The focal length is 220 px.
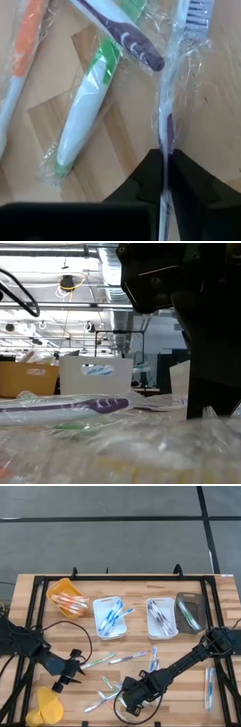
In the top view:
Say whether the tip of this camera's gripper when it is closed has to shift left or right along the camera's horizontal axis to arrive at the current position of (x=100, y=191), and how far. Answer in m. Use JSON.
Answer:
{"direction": "left", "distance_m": 0.031}

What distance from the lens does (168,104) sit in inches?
3.28

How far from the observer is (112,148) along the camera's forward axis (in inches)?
3.60

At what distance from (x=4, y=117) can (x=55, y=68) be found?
33mm

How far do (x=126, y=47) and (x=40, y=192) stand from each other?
74mm

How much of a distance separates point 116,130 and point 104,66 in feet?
0.086

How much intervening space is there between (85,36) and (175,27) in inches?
1.39

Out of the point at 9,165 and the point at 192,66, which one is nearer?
the point at 192,66

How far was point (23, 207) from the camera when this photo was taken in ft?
0.122

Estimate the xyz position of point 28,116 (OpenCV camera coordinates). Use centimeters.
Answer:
(-3.9, -0.2, 9.9)

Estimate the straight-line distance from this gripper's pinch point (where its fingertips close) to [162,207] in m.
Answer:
0.026

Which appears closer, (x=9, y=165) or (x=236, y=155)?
(x=236, y=155)

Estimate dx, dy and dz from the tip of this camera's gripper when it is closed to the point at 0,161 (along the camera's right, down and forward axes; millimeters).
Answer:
(-78, 0, 0)

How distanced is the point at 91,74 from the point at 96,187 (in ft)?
0.156

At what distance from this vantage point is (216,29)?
0.248 feet

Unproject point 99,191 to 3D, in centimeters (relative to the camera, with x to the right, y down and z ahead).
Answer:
(-0.9, 3.0, 9.5)

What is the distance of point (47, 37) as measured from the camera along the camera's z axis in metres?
0.093

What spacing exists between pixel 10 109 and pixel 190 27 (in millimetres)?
83

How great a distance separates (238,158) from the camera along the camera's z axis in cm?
7.7

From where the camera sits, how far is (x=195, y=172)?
0.076 metres

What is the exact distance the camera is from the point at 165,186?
8.7 centimetres

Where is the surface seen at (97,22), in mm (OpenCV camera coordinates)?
(-8, -38, 86)

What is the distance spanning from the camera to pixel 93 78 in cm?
8.7
